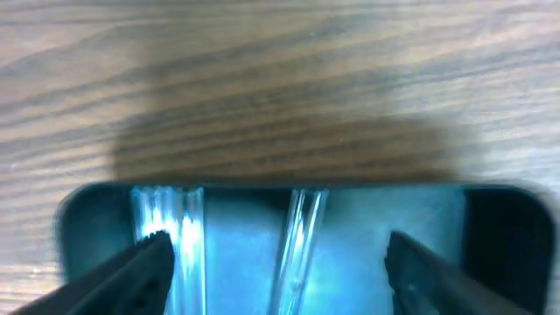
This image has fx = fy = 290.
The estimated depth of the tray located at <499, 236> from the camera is 12.6 cm.
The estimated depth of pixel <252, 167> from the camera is 14.5 cm.
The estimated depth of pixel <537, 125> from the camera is 13.8 cm.
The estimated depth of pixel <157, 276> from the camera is 9.0 cm.
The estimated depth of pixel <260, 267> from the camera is 15.3 cm.
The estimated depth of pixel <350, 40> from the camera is 13.5 cm.
